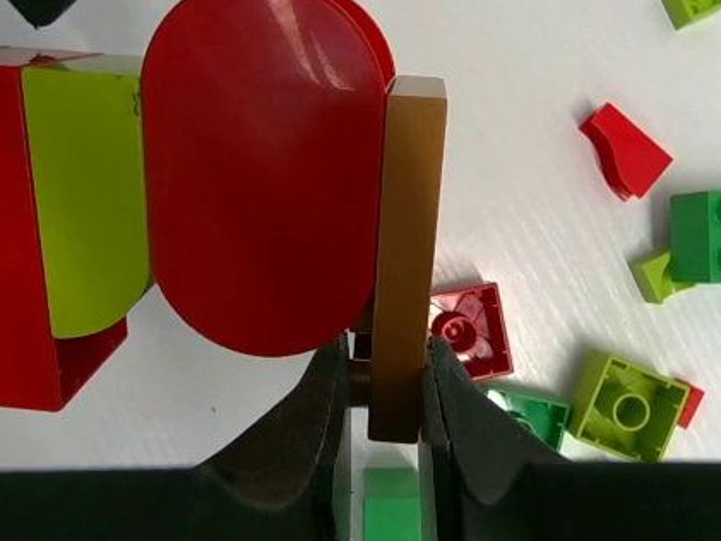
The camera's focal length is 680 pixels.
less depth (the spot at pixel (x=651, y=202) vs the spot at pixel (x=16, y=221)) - The spot at pixel (x=16, y=221)
